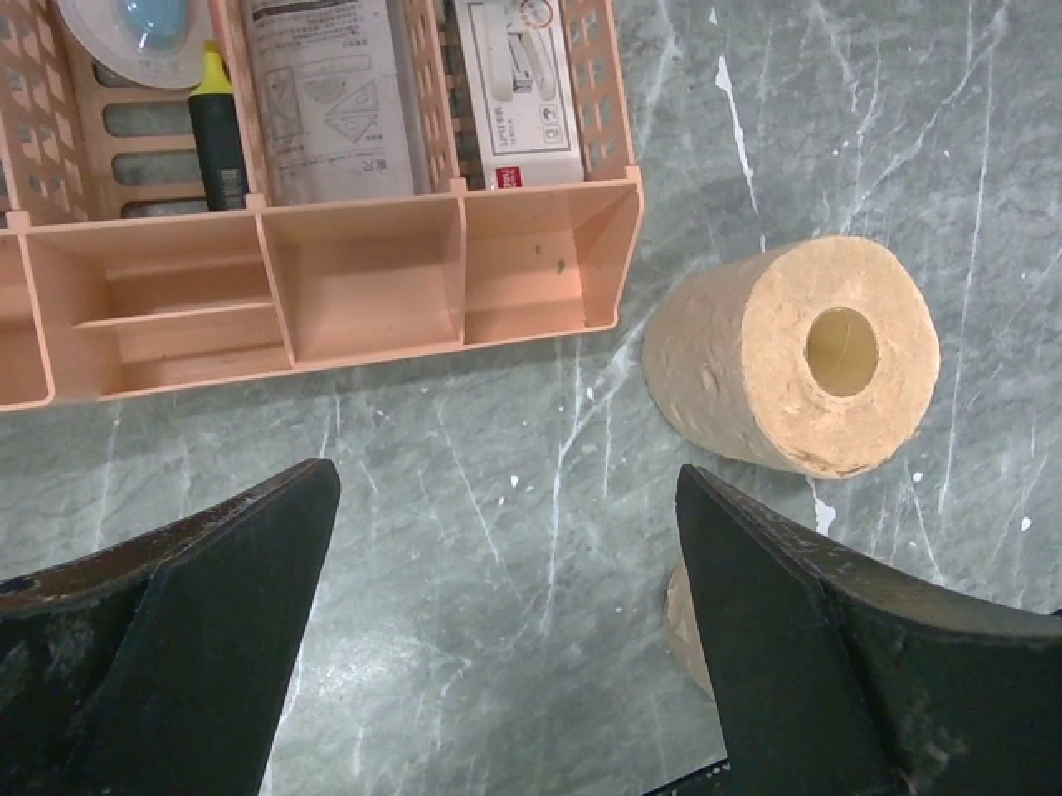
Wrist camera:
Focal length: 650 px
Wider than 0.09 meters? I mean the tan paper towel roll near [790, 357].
Yes
